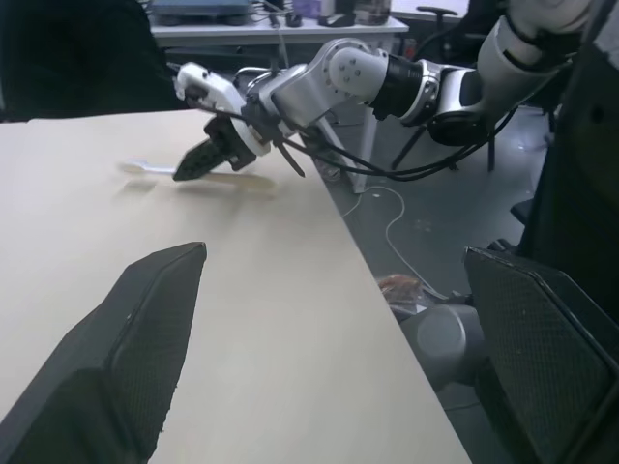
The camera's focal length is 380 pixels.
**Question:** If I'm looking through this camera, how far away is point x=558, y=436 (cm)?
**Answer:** 6.7 centimeters or so.

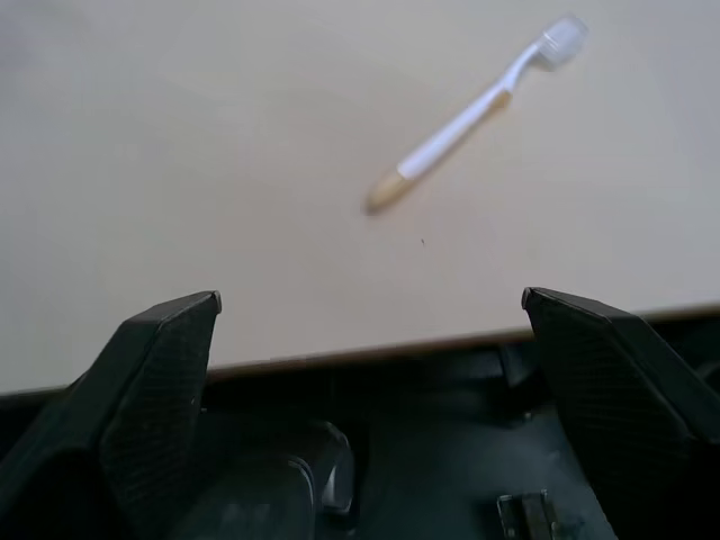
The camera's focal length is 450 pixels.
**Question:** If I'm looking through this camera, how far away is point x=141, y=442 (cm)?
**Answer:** 6.4 centimeters or so.

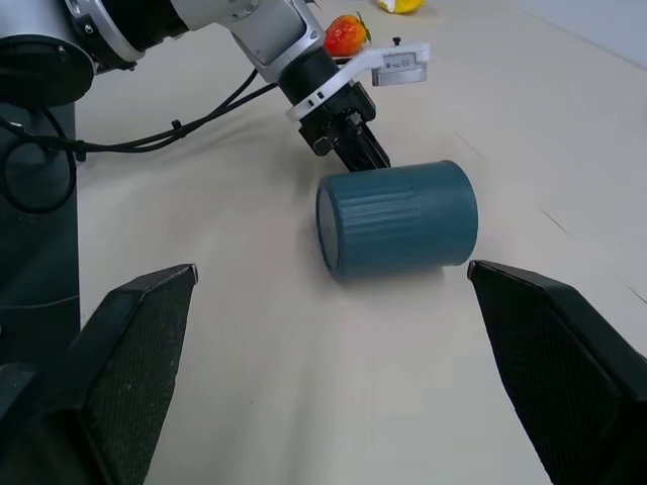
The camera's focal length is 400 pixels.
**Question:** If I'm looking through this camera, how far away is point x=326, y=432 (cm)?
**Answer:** 21.2 centimeters or so.

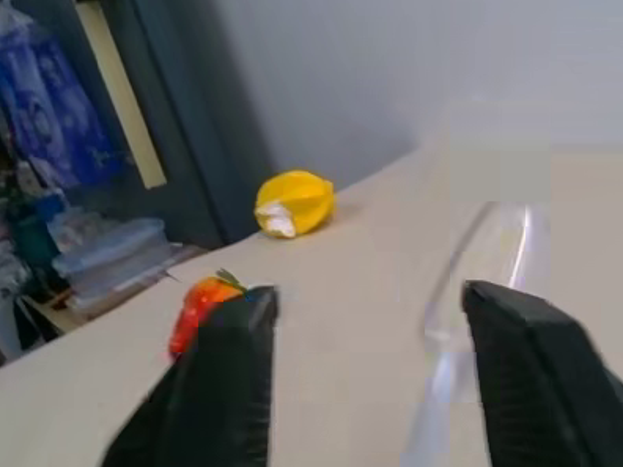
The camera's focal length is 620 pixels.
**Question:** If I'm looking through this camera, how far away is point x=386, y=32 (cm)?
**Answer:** 82.8 centimeters or so.

